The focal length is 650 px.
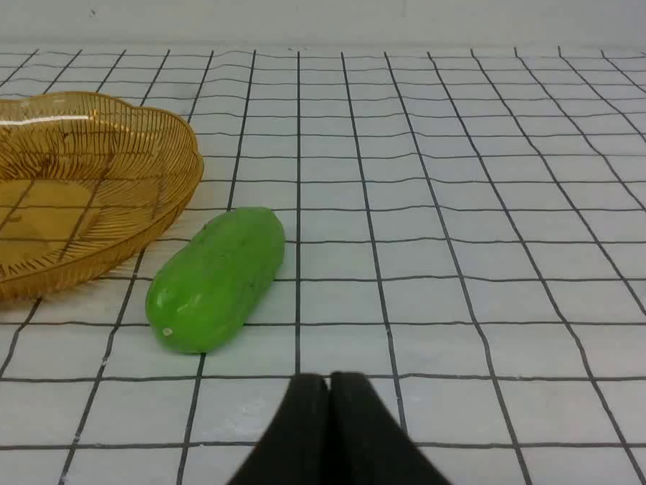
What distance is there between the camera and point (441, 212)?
0.45 meters

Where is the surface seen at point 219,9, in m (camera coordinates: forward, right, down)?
(0.726, -0.115, -0.258)

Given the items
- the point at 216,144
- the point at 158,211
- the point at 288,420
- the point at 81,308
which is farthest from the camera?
the point at 216,144

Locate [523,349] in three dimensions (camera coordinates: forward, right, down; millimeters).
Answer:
(336, 102, 55)

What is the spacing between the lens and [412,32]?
0.74m

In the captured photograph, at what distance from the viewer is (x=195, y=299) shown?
0.30 meters

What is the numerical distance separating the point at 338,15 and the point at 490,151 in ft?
0.95

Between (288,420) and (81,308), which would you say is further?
(81,308)

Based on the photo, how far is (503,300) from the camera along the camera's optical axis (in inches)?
14.51

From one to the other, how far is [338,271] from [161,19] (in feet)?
1.56

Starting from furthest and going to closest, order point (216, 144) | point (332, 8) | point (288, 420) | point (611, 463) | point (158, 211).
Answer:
point (332, 8)
point (216, 144)
point (158, 211)
point (611, 463)
point (288, 420)

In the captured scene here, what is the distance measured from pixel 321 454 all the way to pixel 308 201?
37.3 centimetres

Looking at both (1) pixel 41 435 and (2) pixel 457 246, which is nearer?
(1) pixel 41 435

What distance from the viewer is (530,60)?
2.355 ft

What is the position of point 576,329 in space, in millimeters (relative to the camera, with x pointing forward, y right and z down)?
(350, 135, 46)

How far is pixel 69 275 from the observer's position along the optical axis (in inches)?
13.28

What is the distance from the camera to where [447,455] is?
0.28 meters

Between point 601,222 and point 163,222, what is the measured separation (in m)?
0.29

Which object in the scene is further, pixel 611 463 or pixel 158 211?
pixel 158 211

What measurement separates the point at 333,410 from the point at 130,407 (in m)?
0.22

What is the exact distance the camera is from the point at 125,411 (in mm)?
295

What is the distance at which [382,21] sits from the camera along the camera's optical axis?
0.73 meters

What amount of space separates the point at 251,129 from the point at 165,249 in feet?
0.62
